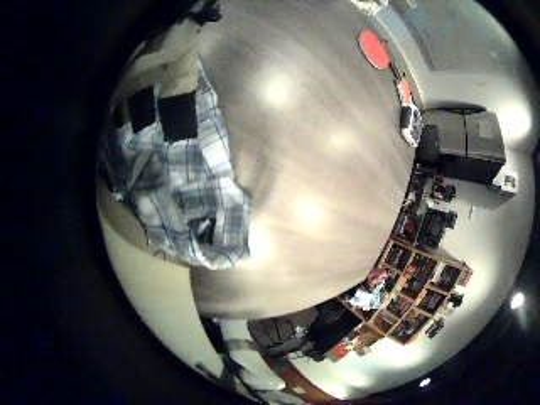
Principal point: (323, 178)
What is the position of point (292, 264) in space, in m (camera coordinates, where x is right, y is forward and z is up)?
(-0.069, 0.243, -0.190)

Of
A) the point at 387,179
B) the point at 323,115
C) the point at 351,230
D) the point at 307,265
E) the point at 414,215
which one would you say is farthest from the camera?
the point at 414,215

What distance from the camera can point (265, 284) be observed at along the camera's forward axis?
0.684 ft

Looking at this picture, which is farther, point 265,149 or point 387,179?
point 387,179

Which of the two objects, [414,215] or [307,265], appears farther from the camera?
[414,215]

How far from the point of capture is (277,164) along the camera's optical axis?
7.77 inches

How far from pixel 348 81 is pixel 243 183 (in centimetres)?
31.2

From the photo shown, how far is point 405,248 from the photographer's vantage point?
1.626 meters

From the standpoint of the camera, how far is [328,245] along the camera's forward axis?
29.8 cm

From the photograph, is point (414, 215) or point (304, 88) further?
point (414, 215)

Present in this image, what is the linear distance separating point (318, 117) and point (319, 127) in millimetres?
20

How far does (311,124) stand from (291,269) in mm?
309

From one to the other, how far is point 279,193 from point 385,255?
210.2 centimetres

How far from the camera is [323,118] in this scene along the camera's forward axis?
0.768 ft

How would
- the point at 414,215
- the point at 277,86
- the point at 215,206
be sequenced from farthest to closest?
the point at 414,215, the point at 277,86, the point at 215,206

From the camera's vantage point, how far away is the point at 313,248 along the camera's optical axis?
27.0 centimetres

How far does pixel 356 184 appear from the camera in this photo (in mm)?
324

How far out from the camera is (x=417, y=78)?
3.732 feet

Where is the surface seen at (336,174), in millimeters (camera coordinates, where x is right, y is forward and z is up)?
(28, 276, 8)

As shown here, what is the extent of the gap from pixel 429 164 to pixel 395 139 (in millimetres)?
1805

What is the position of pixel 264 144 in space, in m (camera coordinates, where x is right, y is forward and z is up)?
(-0.092, 0.180, 0.052)

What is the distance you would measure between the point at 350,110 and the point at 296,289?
0.470 m

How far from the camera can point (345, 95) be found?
10.12 inches
